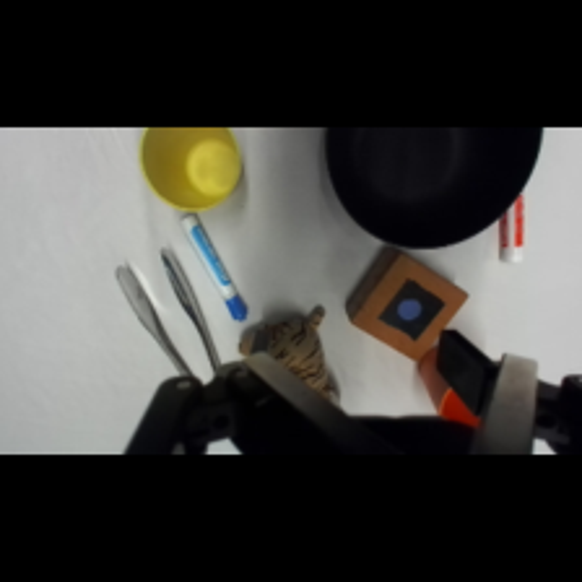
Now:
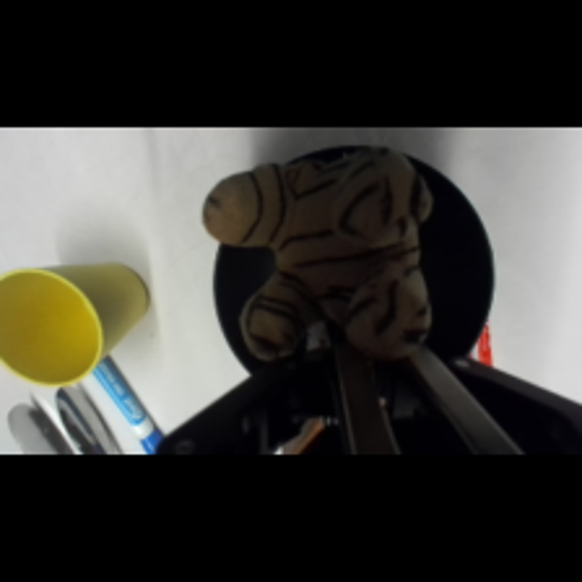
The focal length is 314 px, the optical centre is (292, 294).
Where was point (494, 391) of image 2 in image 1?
on the gripper
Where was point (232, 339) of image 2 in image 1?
[334, 180]
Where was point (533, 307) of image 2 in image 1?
[554, 185]
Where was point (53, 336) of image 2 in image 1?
[174, 186]
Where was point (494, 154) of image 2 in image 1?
out of view
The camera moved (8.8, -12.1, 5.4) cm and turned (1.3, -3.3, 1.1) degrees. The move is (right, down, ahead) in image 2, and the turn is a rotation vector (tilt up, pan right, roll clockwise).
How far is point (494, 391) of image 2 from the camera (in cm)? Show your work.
Match in image 1: it moves with the camera, so can't triangulate
Depth by eye ≈ 9.4 cm
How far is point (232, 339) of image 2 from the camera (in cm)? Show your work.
Match in image 1: (334, 180)
Lens distortion: small
Corrected for the turn = (334, 180) rotated by (-1.3, 3.3, -1.1) degrees = (350, 186)
Disparity in y = 186 − 339 = -153 px
Pixels from centre = 186 − 294 = -108 px
Depth = (focal length × move down − pixels from centre × move ahead) / disparity = (314 × (-12.1) − (-108) × 5.4) / (-153) = (-3799.4 − (-583.2)) / (-153) = -3216.2 / (-153) = 21.0 cm
